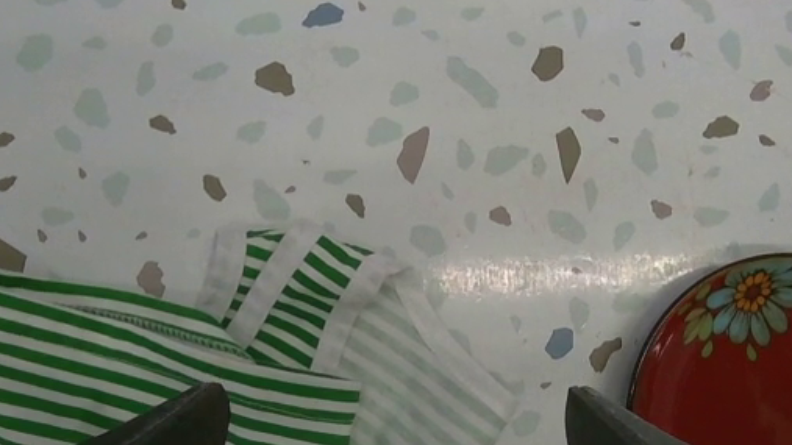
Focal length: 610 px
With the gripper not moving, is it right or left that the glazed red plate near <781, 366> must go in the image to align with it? Left
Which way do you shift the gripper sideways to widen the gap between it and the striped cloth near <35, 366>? Right
